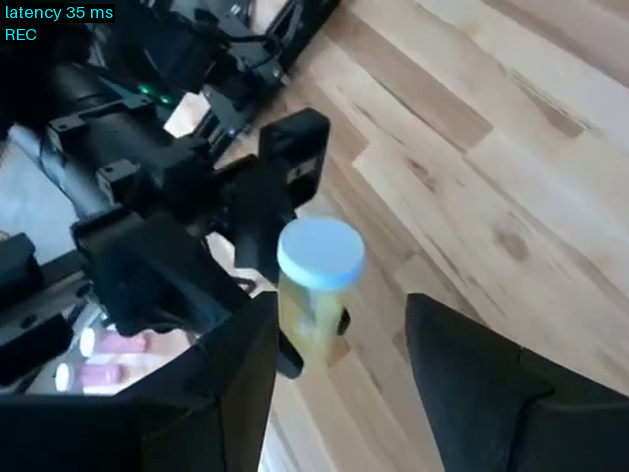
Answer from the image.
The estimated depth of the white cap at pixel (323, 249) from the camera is 130 mm.
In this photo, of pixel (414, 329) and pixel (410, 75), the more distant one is pixel (410, 75).
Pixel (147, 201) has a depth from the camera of 163 mm.
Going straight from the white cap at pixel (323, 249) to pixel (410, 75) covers 419 mm.
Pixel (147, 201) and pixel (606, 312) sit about 355 mm from each other.
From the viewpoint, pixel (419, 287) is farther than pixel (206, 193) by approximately 260 mm.
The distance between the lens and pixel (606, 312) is 340 mm.
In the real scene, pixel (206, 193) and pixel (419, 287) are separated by 309 mm, point to point.
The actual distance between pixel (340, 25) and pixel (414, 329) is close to 562 mm.
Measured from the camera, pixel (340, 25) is 571 mm away.
